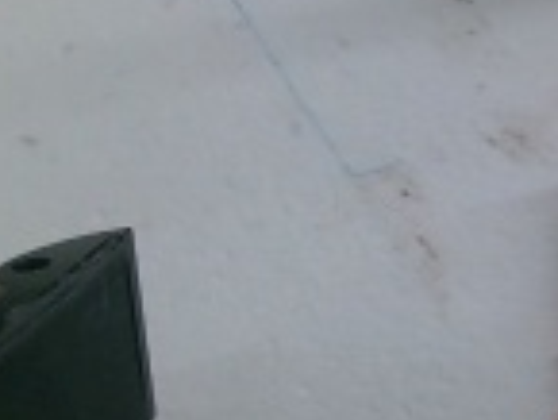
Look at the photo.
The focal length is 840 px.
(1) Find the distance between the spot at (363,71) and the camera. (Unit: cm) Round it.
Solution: 22 centimetres
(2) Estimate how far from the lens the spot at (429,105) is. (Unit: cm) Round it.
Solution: 21 centimetres
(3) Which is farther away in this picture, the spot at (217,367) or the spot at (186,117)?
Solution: the spot at (186,117)
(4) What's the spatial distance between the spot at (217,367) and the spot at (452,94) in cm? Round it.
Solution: 9 centimetres
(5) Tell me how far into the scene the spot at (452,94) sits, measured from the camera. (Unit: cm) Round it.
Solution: 21 centimetres
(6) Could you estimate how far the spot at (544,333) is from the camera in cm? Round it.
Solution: 17 centimetres
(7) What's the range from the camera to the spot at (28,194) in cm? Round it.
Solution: 19 centimetres
